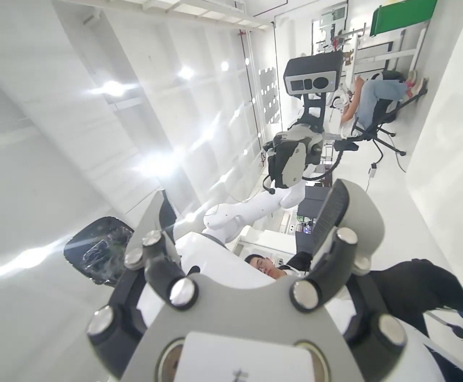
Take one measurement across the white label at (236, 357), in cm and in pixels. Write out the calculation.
True span ≈ 3.6 cm
Edge pixels: (181, 357), (310, 357)
Span in pixels = 310 - 181 = 129 px
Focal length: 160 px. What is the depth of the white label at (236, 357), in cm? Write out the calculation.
Distance = focal length × true span / span in pixels = 160 × 3.6 / 129 = 4.5 cm
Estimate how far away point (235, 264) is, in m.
0.41
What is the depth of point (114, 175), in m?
3.68
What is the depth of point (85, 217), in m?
3.52
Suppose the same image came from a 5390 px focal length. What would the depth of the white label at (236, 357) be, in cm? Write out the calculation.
Distance = focal length × true span / span in pixels = 5390 × 3.6 / 129 = 150.4 cm
